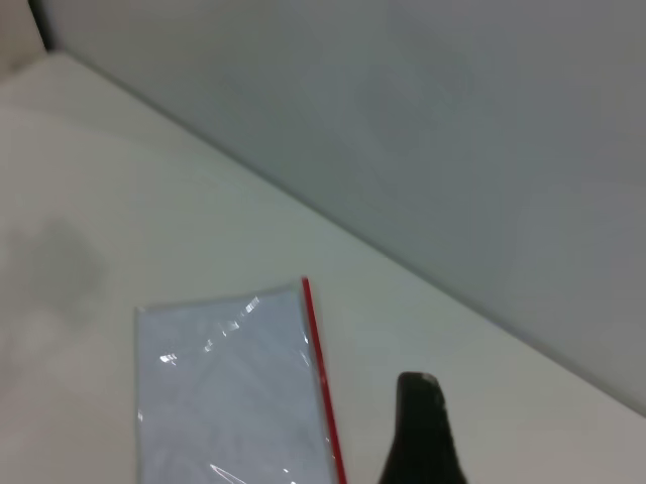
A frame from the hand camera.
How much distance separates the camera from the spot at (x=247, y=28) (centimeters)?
about 75.3 cm
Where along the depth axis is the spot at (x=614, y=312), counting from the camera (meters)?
about 0.693 m
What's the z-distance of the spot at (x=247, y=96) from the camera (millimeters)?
about 849 mm
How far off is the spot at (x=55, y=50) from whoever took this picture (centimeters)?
about 112.4 cm
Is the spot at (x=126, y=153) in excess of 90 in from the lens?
nope
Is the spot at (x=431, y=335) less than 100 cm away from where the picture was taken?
yep
